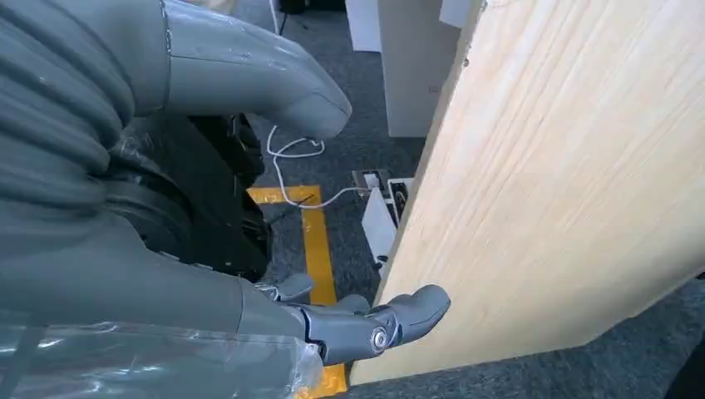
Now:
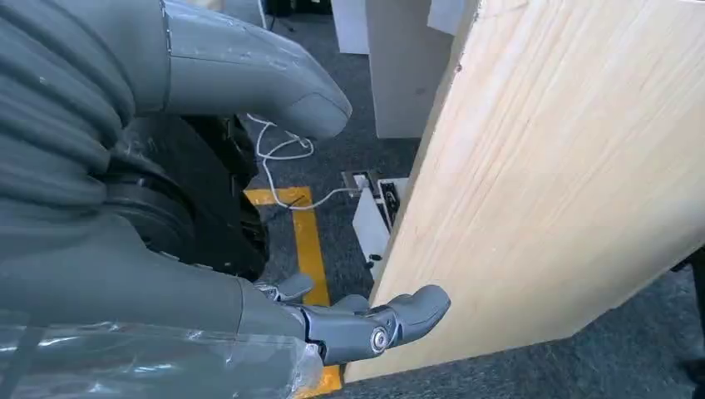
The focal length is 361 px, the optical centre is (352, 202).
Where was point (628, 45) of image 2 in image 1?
[653, 36]
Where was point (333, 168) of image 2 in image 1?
[344, 167]
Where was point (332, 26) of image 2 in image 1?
[346, 24]
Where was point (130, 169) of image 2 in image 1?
[127, 168]
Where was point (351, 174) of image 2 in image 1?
[361, 174]
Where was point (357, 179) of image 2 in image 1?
[367, 178]
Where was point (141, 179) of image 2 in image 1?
[138, 177]
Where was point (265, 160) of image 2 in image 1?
[275, 157]
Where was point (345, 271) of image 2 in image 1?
[353, 272]
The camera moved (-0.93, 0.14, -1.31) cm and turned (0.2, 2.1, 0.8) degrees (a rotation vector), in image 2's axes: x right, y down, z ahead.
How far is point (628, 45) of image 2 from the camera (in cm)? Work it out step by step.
In image 1: (653, 36)
Lens distortion: small
Corrected for the turn = (653, 36) rotated by (-0.2, -2.1, -0.8) degrees = (629, 38)
Parallax in y = 38 - 45 = -7 px, too small to triangulate
Estimated depth ~ 25.9 cm
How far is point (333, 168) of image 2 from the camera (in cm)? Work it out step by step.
In image 1: (344, 167)
Lens distortion: small
Corrected for the turn = (344, 167) rotated by (-0.2, -2.1, -0.8) degrees = (330, 168)
Parallax in x = 330 - 333 = -3 px, too small to triangulate
Estimated depth ~ 112.4 cm
